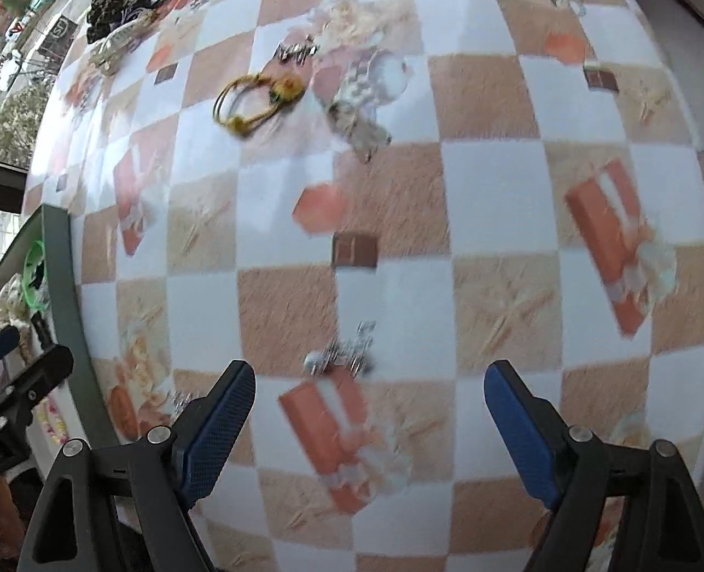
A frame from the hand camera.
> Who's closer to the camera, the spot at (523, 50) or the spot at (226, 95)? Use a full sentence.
In the comparison between the spot at (523, 50) and the spot at (226, 95), the closer to the camera is the spot at (523, 50).
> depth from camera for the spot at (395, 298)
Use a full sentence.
The spot at (395, 298) appears at a camera distance of 179 millimetres.
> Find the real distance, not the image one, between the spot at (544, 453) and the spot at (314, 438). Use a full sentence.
The distance separating the spot at (544, 453) and the spot at (314, 438) is roughly 152 millimetres.
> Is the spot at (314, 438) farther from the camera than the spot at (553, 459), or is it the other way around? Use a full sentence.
Of the spot at (314, 438) and the spot at (553, 459), the camera is farther from the spot at (314, 438).
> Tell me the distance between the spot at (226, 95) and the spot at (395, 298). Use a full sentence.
The spot at (226, 95) and the spot at (395, 298) are 191 millimetres apart.
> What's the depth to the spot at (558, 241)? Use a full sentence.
The spot at (558, 241) sits 158 millimetres from the camera.
